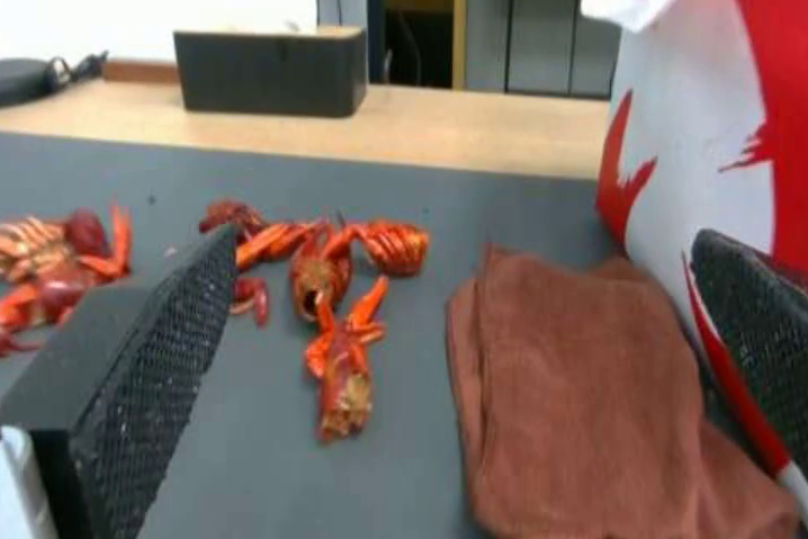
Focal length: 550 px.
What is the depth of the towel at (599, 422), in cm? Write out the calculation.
Physical span ≈ 13.0 cm
Opposite edges: (470, 503), (696, 362)
Span in pixels = √((696 − 470)² + (503 − 362)²) = 266 px
Depth = focal length × physical span ÷ span in pixels = 550 × 13.0 ÷ 266 = 26.9 cm
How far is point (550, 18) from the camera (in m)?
2.829
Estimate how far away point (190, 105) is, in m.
0.732
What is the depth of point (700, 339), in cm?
31.0
